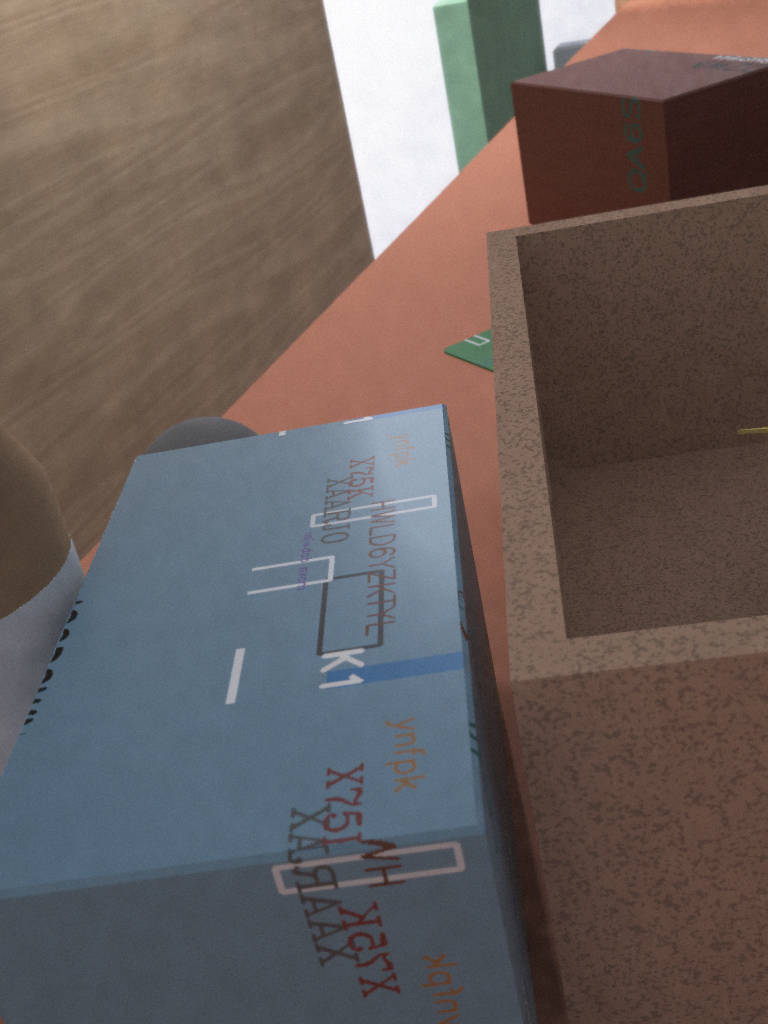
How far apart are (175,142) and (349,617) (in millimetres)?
906

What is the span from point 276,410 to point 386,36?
2904 mm

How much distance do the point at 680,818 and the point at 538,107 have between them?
0.438 m

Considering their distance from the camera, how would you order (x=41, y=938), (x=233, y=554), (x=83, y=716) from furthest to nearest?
(x=233, y=554), (x=83, y=716), (x=41, y=938)

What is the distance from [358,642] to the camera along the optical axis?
17.5cm

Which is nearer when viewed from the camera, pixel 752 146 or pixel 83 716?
pixel 83 716

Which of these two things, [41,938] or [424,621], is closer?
[41,938]

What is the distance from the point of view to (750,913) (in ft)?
0.569

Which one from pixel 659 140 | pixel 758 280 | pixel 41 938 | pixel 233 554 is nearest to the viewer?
pixel 41 938

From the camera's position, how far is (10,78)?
81.8 centimetres

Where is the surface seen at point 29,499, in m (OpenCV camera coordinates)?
(-0.058, -0.002, 0.197)

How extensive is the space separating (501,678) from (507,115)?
60.97 inches

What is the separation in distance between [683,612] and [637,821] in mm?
124

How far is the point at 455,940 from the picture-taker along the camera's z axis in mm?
147

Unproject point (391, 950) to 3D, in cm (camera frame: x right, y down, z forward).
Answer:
(0.1, 5.4, 14.8)

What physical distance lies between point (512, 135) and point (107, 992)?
68.6 cm

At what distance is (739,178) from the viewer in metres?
0.492

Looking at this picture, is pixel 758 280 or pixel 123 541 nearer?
pixel 123 541

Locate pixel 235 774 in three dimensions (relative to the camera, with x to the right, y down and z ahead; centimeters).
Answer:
(-1.9, 3.4, 15.5)

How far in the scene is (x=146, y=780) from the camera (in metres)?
0.157

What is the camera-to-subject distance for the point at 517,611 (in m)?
0.169

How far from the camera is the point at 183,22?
102.0cm

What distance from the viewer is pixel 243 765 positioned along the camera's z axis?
156mm
